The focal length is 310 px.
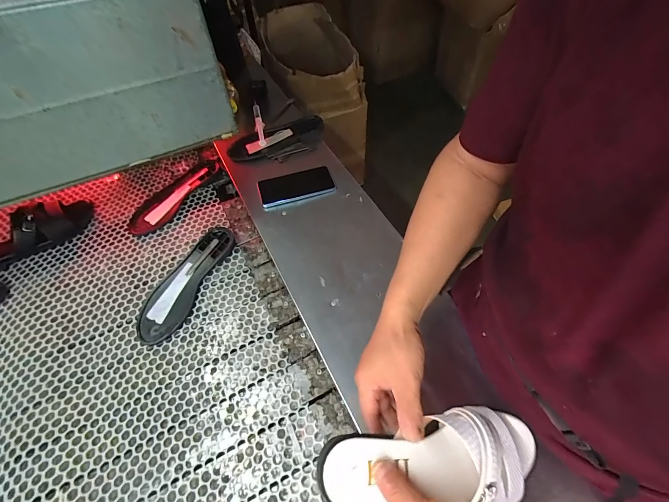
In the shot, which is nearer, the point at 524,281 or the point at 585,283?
the point at 585,283

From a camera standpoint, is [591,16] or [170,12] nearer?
[591,16]

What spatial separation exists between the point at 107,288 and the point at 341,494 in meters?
0.549

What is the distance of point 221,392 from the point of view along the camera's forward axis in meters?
0.483

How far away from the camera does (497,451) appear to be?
29.3cm

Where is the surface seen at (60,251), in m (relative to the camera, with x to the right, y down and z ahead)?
(-0.560, 0.000, 0.637)

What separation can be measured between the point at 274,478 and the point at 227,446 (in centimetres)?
8.0

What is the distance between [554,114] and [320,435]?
1.498 feet

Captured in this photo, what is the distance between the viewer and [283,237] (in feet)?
2.016

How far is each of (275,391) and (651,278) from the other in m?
0.451

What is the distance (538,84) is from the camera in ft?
0.713

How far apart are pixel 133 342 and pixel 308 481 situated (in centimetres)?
35.9

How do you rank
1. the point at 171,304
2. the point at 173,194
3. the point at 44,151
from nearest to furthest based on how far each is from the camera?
the point at 44,151 < the point at 171,304 < the point at 173,194

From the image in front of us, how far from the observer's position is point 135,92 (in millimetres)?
467

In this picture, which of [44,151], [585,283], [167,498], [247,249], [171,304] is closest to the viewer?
[585,283]

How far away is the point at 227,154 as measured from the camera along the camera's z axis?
0.725 meters

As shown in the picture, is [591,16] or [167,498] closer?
[591,16]

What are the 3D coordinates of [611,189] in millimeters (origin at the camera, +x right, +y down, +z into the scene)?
(174, -39, 196)

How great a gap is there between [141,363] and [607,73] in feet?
2.112

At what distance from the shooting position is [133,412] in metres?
0.467

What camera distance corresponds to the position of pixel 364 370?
0.340 metres

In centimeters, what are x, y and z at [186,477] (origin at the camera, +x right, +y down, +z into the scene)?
(-19.9, 30.4, 41.9)

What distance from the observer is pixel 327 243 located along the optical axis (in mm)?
615
